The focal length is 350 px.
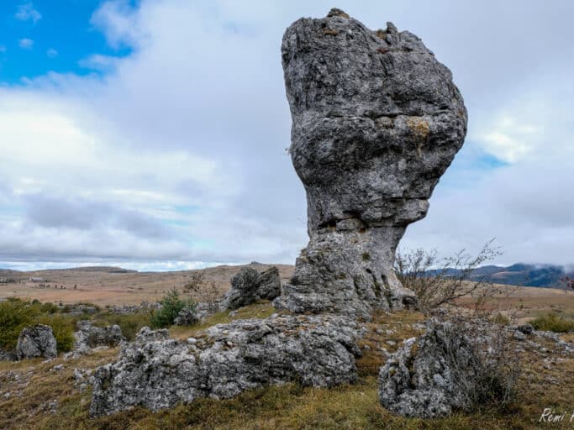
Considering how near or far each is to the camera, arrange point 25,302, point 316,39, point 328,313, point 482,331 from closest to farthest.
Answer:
point 482,331, point 328,313, point 316,39, point 25,302

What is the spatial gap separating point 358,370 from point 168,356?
17.7 feet

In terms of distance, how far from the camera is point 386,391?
7741mm

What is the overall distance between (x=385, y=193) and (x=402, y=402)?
1282cm

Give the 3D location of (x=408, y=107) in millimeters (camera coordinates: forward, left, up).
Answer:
(19040, -6552, 5802)

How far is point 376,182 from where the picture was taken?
61.6 ft

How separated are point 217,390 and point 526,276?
11.2 metres

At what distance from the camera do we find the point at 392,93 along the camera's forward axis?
750 inches

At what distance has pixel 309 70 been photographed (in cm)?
1888

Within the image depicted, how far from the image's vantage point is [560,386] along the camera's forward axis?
28.9 feet

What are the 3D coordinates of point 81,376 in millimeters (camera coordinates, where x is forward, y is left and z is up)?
(12421, 7356, -5780)

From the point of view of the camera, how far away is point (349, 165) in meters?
18.5

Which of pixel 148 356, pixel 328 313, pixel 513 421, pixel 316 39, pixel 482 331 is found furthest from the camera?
pixel 316 39

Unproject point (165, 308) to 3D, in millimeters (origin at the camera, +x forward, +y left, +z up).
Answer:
(24984, 8668, -6711)

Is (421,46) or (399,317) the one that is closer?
(399,317)

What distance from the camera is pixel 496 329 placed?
8040 millimetres

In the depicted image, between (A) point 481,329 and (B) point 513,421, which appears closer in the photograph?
(B) point 513,421

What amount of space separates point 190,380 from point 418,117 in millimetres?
16518

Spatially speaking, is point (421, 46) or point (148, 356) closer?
point (148, 356)

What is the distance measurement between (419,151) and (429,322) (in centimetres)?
1272

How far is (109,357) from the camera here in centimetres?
1681

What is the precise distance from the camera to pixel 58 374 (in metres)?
14.0

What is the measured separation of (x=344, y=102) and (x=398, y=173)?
15.6ft
